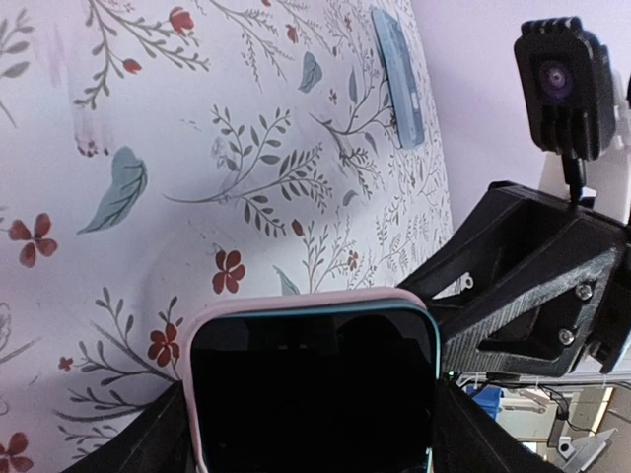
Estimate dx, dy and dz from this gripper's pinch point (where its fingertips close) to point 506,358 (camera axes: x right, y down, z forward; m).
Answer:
(0.069, -0.006, 0.008)

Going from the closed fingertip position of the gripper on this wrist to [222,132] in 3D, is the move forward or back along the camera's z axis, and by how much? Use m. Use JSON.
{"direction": "forward", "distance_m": 0.024}

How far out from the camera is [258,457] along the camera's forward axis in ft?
0.269

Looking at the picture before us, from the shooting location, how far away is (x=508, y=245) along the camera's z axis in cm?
13.3

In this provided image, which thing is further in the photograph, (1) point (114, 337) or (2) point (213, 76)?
(2) point (213, 76)

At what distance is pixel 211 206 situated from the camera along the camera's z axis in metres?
0.112

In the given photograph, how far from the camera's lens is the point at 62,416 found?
2.37 inches

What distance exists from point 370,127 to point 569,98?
0.532ft

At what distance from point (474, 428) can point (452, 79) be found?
0.619 m

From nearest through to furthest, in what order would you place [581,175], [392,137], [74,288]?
[74,288] → [581,175] → [392,137]

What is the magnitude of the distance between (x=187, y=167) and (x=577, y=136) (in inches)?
5.90

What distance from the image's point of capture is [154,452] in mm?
63

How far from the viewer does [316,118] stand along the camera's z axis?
17.8 centimetres

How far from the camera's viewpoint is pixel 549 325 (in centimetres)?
10.9

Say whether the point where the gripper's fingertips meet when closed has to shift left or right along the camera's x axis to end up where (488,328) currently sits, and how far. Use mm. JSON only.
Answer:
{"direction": "right", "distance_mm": 55}

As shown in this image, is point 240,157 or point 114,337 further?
point 240,157

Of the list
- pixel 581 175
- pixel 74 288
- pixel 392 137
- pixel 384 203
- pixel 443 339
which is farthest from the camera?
pixel 392 137

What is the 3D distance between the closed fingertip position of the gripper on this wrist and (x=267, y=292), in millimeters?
54

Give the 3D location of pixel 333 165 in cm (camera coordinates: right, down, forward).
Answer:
(1.2, -3.8, 19.1)

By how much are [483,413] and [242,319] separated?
0.067 meters

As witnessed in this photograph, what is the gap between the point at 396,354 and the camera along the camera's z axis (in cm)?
8.7

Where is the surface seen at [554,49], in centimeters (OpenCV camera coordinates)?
(9.0, -6.8, 9.0)

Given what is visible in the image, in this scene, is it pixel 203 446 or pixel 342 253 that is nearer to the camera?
pixel 203 446

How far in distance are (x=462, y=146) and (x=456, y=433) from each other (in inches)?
23.58

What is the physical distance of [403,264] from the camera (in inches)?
11.90

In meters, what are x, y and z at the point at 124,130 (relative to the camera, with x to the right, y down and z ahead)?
(-0.054, -0.029, 0.083)

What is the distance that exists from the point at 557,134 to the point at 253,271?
0.139 meters
